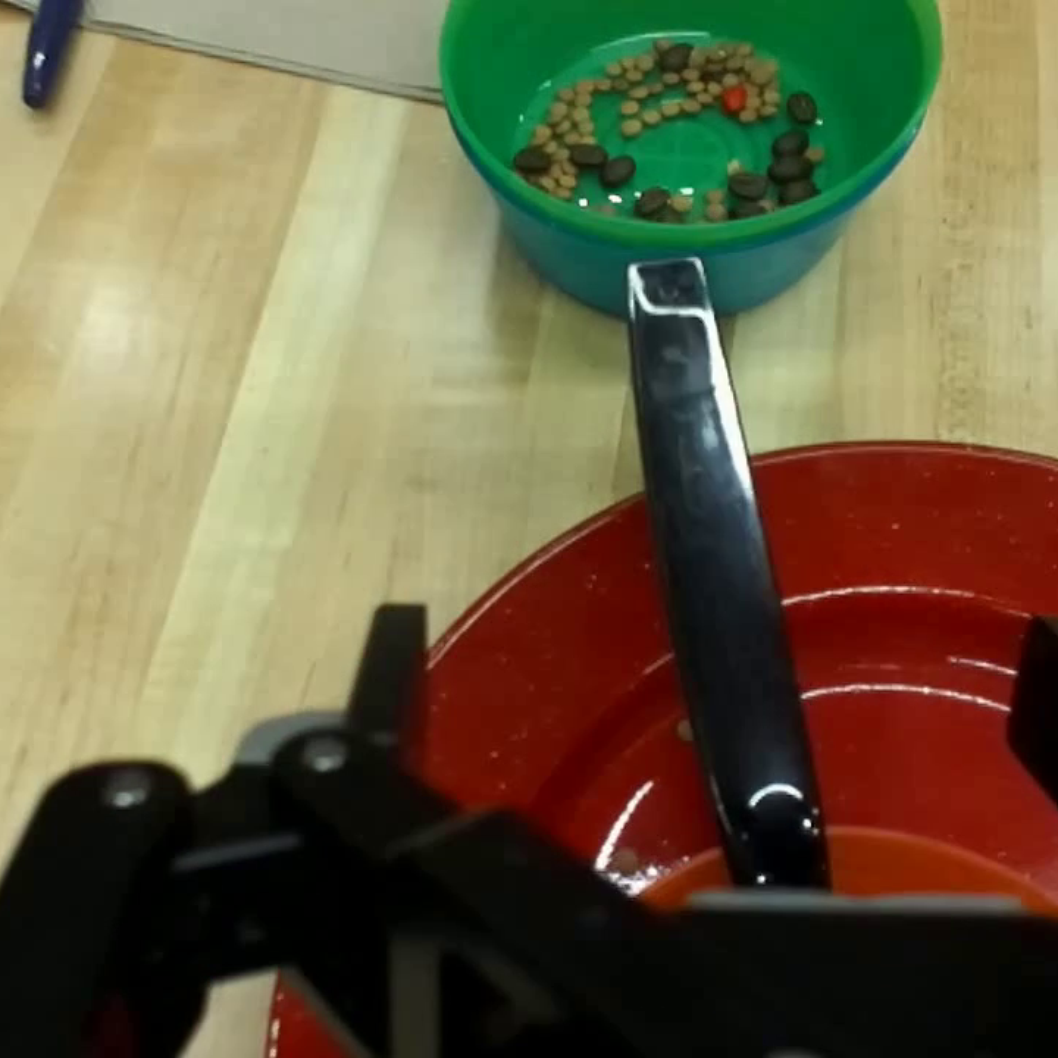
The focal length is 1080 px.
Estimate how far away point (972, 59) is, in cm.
32.3
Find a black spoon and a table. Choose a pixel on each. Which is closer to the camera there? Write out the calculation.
Black spoon: at (714, 542), depth ≈ 18.6 cm
Table: at (102, 443), depth ≈ 29.7 cm
Compare the depths: 18.6 < 29.7
Closer: black spoon
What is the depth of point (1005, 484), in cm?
24.6
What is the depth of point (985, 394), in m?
0.279
